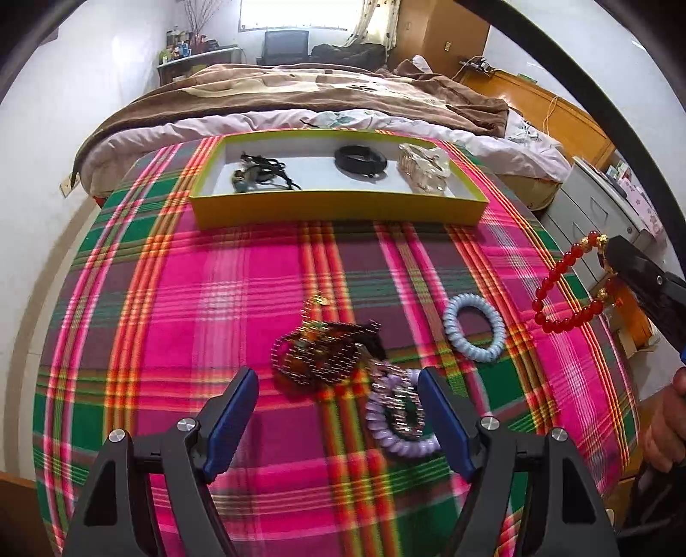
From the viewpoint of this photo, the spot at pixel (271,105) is 56.1 centimeters away.
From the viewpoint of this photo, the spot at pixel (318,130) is 27.9 centimeters away.
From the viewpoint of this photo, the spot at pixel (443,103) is 103.6 centimeters away.
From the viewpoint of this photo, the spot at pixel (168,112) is 48.3 centimeters away.
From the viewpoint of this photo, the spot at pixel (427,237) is 22.7 centimeters away.
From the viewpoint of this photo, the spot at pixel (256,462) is 11.3 centimeters away.
